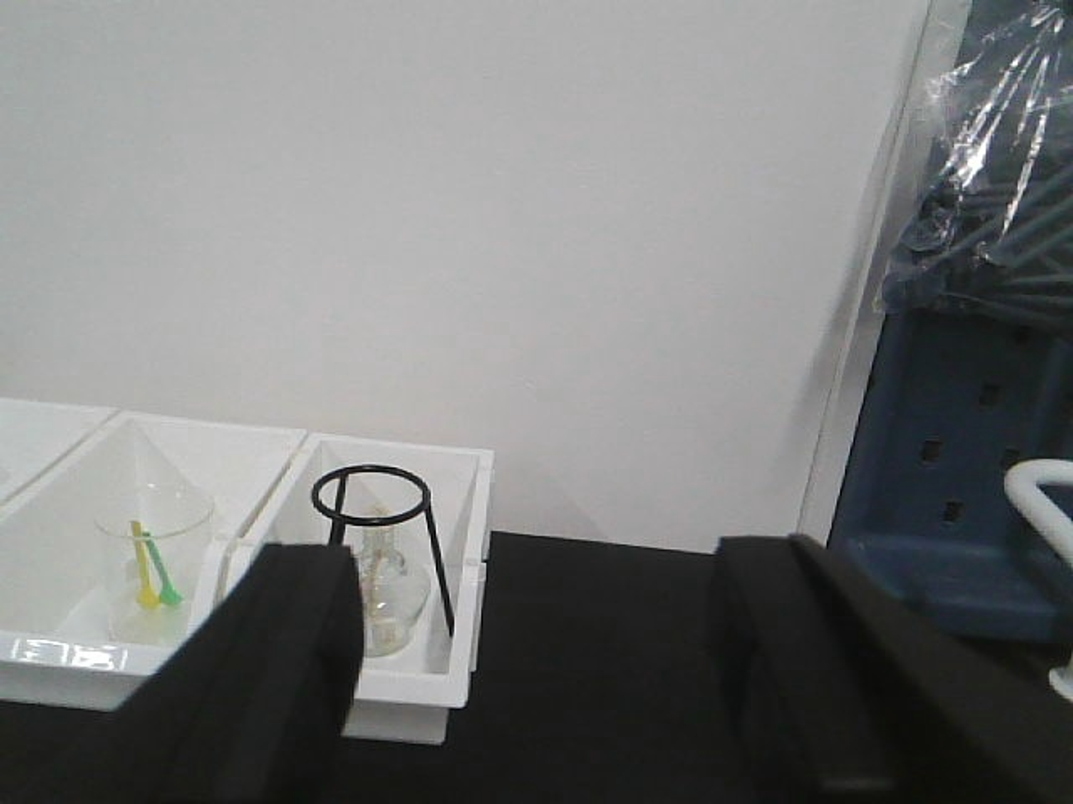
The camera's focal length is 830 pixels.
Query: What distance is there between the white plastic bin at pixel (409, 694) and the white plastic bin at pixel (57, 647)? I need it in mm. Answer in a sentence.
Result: It's about 210 millimeters.
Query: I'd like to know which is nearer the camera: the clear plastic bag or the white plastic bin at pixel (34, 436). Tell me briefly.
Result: The clear plastic bag, by the look of it.
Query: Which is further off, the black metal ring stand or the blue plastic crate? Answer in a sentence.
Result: It's the blue plastic crate.
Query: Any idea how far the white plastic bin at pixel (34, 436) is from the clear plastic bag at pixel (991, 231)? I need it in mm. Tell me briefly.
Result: Roughly 760 millimeters.
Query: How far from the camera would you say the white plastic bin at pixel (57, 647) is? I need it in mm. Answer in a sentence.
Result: It's 498 millimeters away.
